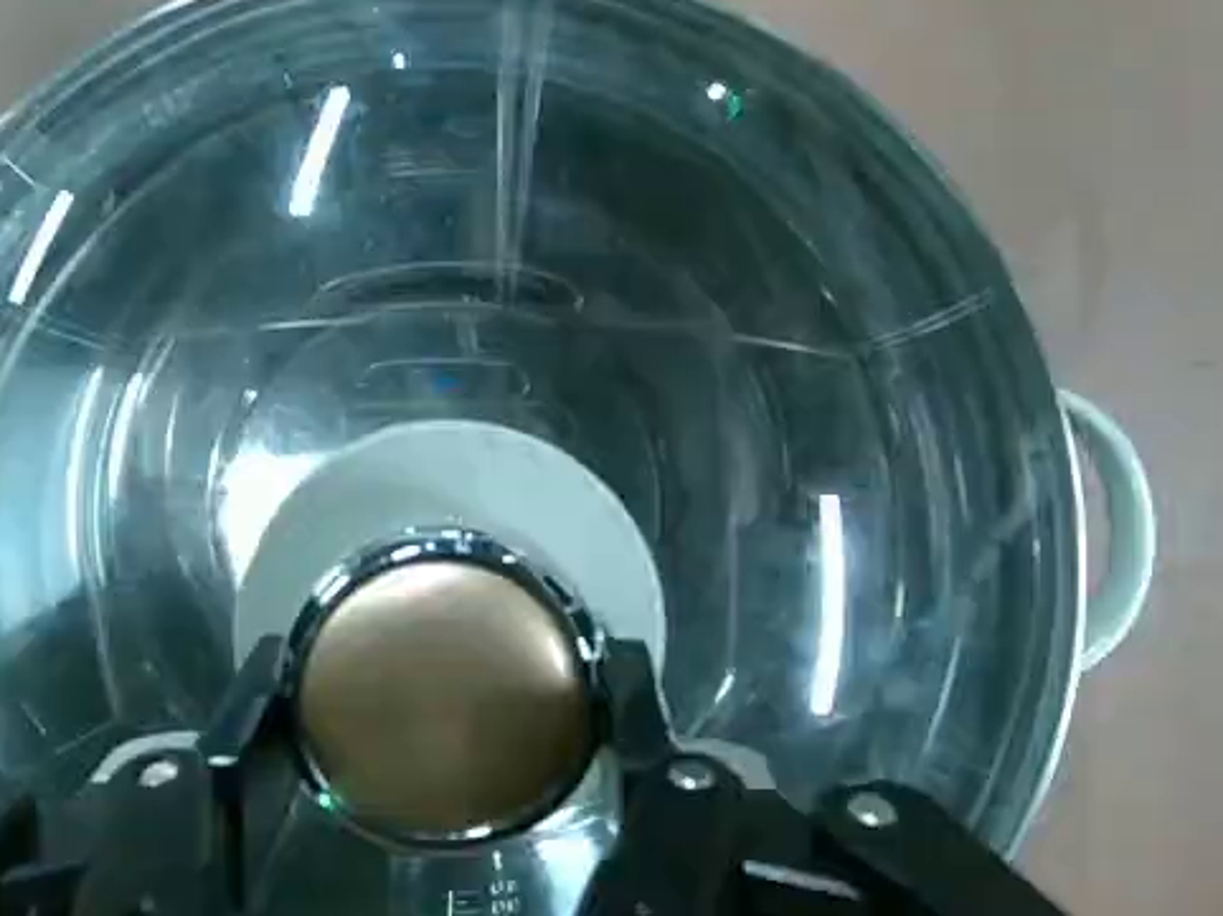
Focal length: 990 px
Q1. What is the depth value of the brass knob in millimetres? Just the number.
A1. 133

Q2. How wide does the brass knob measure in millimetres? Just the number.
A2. 39

